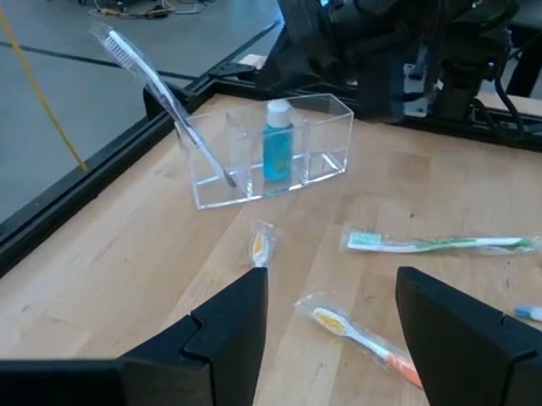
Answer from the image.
[request] If this photo were rotated 90 degrees counterclockwise, would the white toothbrush @ [154, 82] end up nearer the top or bottom?
[reply] Bottom.
[request] If this photo were mirrored horizontally, would the blue white-capped tube @ [277, 140] appear to the right or left of the white toothbrush @ [154, 82]?
[reply] Left.
